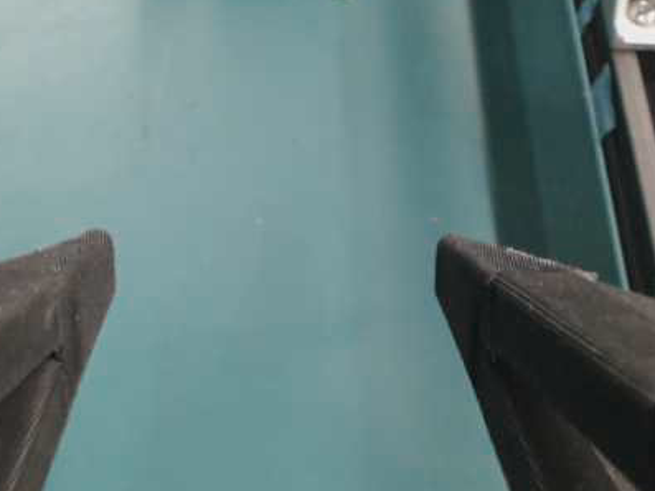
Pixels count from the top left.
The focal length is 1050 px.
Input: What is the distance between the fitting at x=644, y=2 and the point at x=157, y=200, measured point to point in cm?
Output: 14.5 cm.
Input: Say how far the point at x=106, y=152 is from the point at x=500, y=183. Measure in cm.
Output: 11.5 cm.
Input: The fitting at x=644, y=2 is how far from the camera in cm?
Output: 29.2 cm.
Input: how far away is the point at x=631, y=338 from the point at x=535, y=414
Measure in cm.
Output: 3.0 cm.
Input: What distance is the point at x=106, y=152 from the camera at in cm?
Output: 30.0 cm.
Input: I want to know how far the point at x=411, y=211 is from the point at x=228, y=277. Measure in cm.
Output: 5.6 cm.
